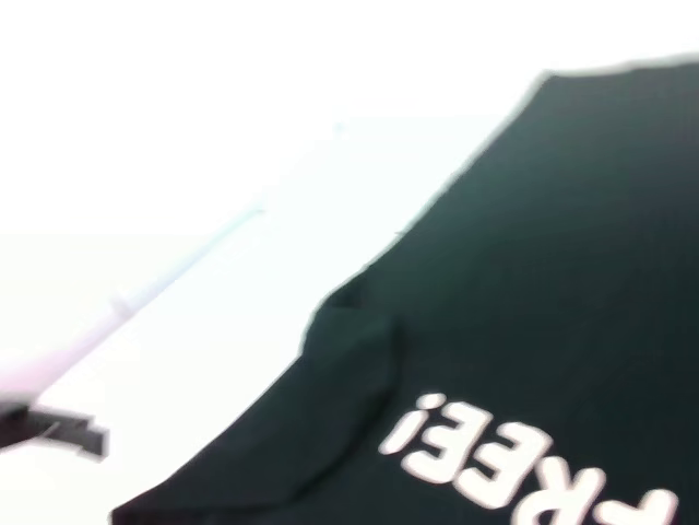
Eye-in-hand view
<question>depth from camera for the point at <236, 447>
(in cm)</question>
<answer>It's about 49.2 cm away.</answer>
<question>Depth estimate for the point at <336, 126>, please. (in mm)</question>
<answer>About 965 mm.</answer>
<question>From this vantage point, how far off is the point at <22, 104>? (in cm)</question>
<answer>I'd estimate 72.5 cm.</answer>
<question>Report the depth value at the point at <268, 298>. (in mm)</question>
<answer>Roughly 671 mm.</answer>
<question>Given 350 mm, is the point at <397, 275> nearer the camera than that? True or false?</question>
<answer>false</answer>
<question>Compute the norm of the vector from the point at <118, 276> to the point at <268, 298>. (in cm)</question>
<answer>Approximately 25.2 cm.</answer>
